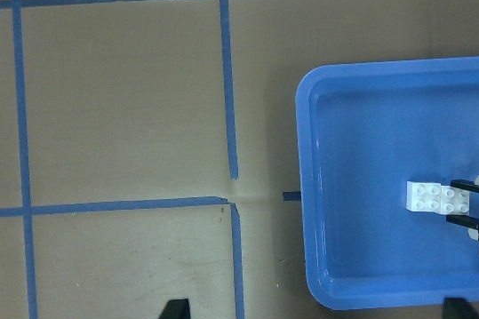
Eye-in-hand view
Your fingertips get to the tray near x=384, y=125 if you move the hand 0.100 m to the right, 0.057 m up and 0.322 m forward.
